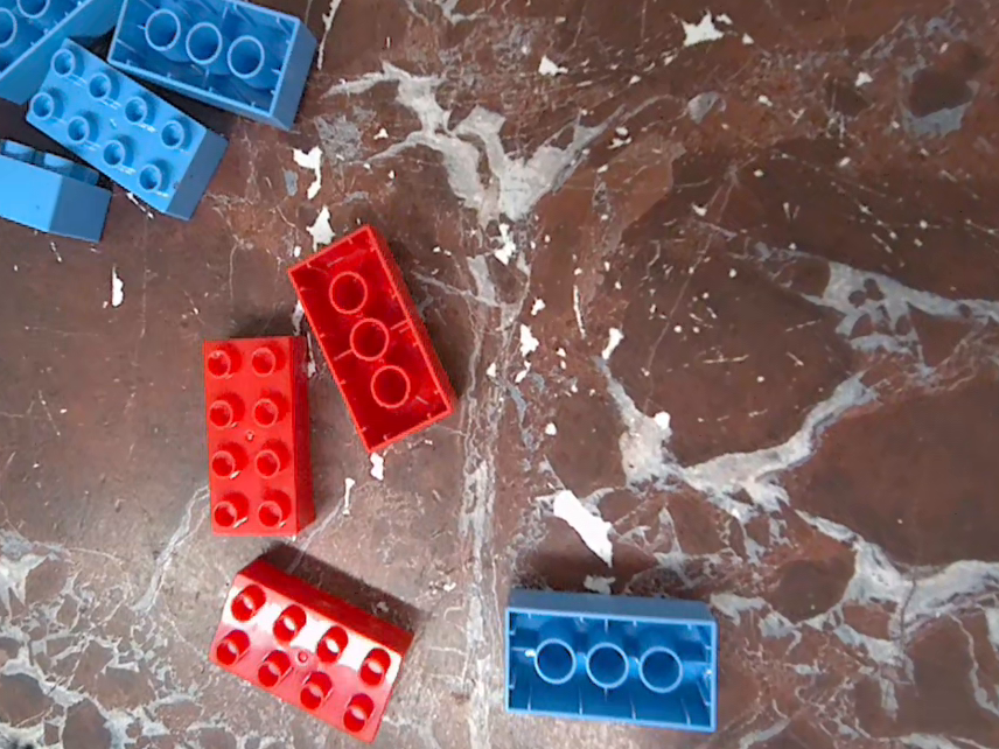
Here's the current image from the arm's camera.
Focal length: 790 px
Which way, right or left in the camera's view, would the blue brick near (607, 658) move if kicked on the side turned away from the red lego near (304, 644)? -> left
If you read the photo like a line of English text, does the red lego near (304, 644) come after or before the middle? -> before
